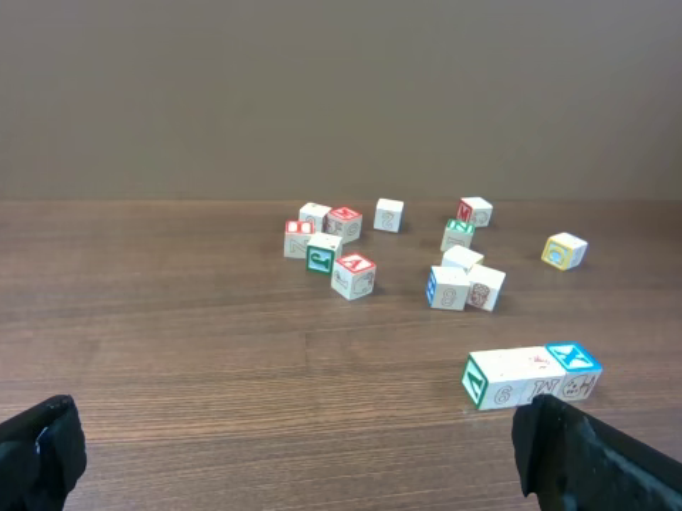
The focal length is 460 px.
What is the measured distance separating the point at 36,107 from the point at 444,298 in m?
0.500

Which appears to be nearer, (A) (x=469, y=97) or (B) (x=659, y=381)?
(B) (x=659, y=381)

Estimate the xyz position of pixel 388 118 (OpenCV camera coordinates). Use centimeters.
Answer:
(6.1, -17.8, 60.6)

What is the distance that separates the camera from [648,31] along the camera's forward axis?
623mm

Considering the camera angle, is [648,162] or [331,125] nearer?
[331,125]

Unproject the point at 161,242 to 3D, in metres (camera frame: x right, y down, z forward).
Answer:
(-0.198, -0.015, 0.495)

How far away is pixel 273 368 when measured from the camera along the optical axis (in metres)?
0.341

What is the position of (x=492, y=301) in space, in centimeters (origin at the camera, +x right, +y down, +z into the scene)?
(13.8, 4.2, 43.3)

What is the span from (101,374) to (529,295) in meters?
0.394

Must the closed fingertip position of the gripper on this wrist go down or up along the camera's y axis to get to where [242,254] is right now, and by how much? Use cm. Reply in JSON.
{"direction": "up", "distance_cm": 3.5}

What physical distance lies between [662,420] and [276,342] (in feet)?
0.940

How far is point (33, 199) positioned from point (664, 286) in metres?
0.750

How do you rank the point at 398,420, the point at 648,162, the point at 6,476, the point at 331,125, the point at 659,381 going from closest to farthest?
the point at 6,476
the point at 398,420
the point at 659,381
the point at 331,125
the point at 648,162

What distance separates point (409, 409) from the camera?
32.0cm

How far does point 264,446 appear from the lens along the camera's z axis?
11.06 inches

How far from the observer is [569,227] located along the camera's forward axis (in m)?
0.638

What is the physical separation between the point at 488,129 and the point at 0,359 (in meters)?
0.609

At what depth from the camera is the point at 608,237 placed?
62.4 cm

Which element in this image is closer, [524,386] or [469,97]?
[524,386]

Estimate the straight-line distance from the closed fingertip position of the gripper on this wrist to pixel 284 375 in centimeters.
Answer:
25.0

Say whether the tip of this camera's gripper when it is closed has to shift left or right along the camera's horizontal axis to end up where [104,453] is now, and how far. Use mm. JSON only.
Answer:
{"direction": "left", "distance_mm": 133}

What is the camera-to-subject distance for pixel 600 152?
27.63 inches

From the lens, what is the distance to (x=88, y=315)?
0.374 m

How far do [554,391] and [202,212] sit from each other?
0.429 metres

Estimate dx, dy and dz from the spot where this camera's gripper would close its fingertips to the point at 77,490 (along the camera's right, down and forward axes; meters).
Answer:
(-0.138, 0.096, 0.148)

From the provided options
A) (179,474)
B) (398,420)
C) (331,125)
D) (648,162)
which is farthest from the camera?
(648,162)

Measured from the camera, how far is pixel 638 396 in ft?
1.194
